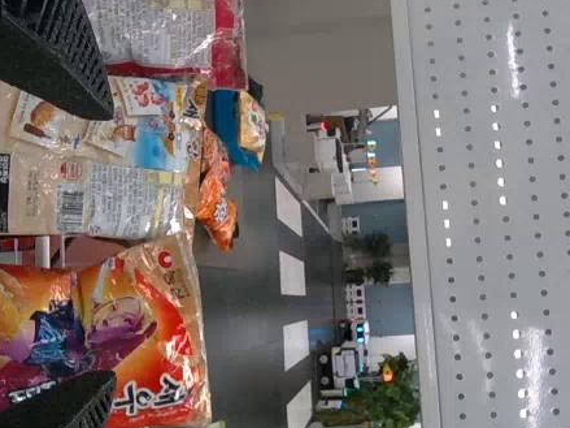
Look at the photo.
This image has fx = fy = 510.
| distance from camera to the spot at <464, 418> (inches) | 16 |
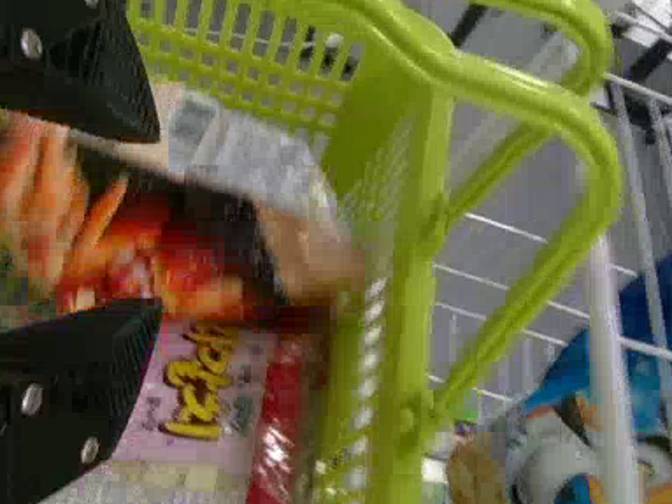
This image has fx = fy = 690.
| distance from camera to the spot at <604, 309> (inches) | 10 |
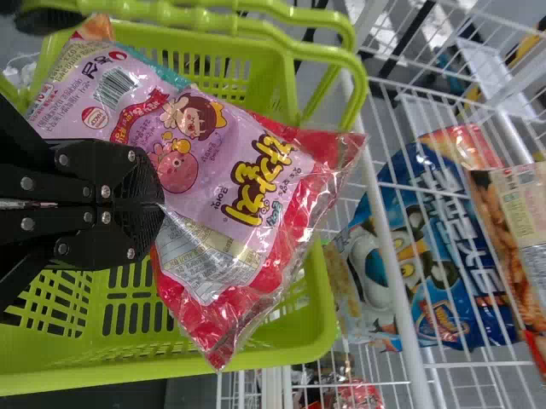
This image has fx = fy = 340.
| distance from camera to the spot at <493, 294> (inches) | 14 |
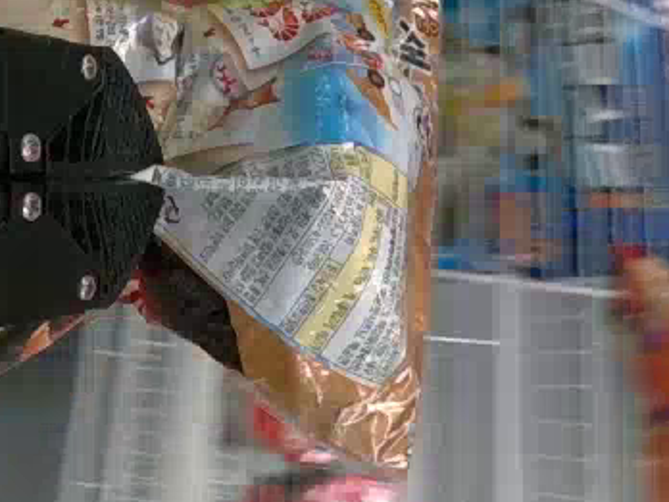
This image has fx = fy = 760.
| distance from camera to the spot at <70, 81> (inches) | 6 |
